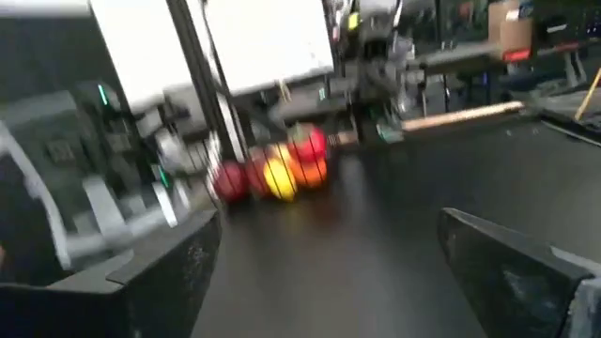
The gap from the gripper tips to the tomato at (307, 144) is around 42.5 cm.
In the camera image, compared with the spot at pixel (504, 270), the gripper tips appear higher.
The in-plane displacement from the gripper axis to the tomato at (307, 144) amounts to 0.5 cm left and 8.8 cm down.
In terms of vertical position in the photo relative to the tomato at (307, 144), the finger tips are further down.
